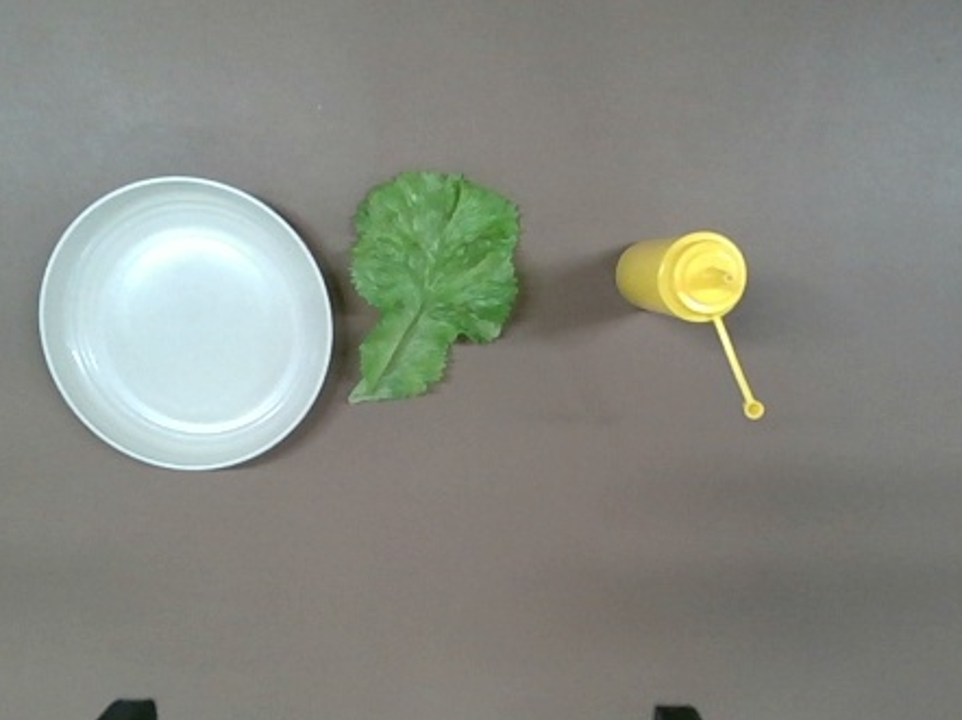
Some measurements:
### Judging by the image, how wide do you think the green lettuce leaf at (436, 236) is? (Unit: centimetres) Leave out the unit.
10.8

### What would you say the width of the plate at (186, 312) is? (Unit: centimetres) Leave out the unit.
20.3

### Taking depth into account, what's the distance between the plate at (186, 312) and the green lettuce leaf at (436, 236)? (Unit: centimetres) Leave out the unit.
18.4

